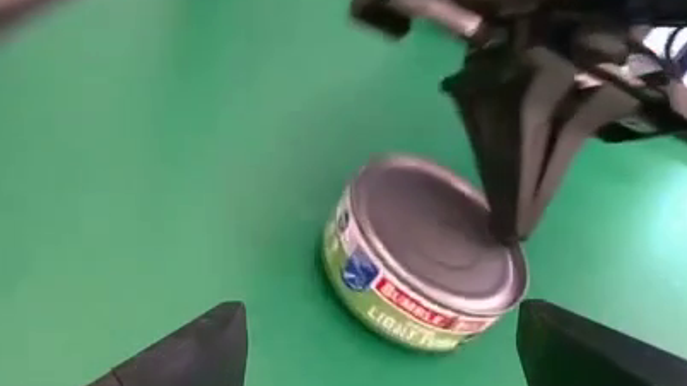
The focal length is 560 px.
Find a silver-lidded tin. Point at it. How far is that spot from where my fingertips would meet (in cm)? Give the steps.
Where the fingertips would meet: pixel (395, 323), depth ≈ 10.9 cm
Silver-lidded tin: pixel (426, 255), depth ≈ 21.3 cm
Forward = object depth − fingertip depth = 21.3 − 10.9 = 10.4 cm
Right of the fingertips ≈ 2.2 cm
Down from the fingertips ≈ -0.9 cm
Distance = √(forward² + right² + down²) = √(10.4² + 2.2² + (-0.9)²) = 10.7 cm
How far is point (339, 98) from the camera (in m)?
0.339
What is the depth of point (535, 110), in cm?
23.9
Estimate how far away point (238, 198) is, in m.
0.250
